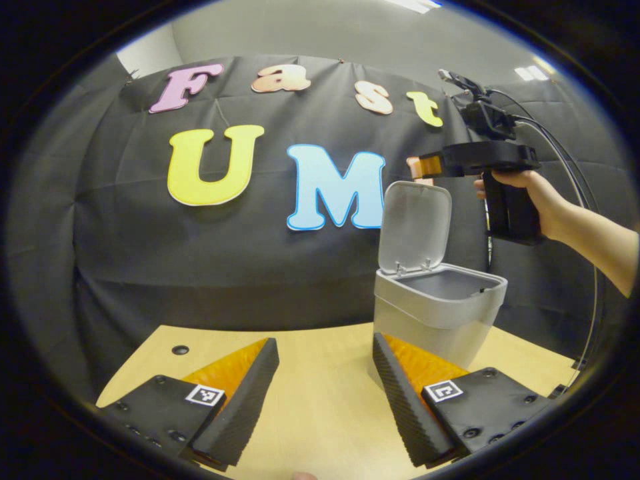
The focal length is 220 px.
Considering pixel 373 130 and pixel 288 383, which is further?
pixel 373 130

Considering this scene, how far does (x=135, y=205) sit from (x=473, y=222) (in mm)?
1400

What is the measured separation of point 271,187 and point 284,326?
1.714 feet

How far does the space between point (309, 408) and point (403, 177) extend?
87.0 centimetres

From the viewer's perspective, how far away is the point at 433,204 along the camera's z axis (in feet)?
1.449

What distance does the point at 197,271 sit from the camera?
0.584 m

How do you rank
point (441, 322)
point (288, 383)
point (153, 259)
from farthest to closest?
point (153, 259) > point (288, 383) > point (441, 322)

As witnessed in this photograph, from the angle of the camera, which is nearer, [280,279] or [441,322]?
[441,322]

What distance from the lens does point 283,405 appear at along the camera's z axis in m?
0.299

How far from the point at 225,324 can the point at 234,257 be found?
27.1 centimetres

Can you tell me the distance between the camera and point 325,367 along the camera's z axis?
44.3 centimetres

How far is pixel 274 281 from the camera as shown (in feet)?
2.119

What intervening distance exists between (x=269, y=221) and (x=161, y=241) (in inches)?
14.53

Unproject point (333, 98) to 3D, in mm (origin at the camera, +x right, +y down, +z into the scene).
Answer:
(52, -618, 647)

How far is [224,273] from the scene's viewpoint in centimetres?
60.6

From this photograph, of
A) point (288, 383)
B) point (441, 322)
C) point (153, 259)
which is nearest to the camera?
point (441, 322)

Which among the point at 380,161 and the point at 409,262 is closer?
the point at 409,262

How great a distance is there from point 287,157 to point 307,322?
629 millimetres

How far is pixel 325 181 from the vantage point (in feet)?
2.118

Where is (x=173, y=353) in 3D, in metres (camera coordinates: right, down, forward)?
(-0.414, 0.361, 0.413)

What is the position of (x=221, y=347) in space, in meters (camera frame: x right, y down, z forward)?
(-0.284, 0.351, 0.495)

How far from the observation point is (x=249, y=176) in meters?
0.606

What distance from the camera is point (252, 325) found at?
64.0 cm
